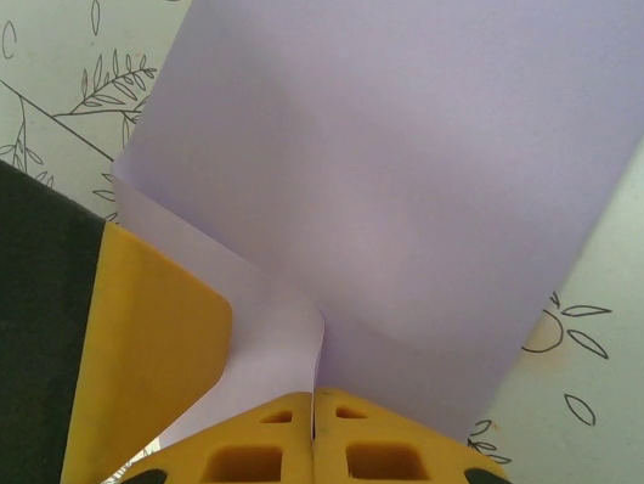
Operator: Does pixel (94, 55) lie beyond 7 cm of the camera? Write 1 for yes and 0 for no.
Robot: 1
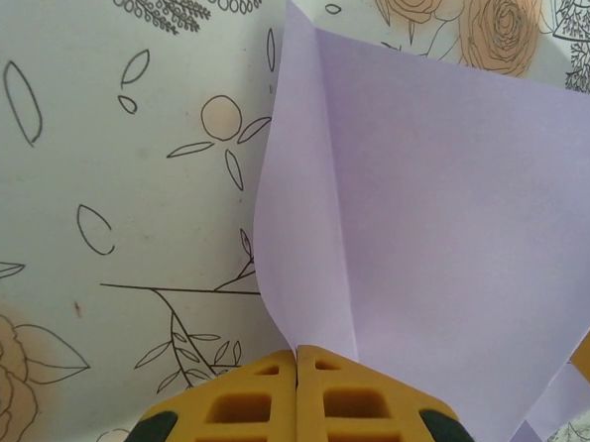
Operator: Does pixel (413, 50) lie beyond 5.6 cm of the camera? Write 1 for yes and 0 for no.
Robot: 1
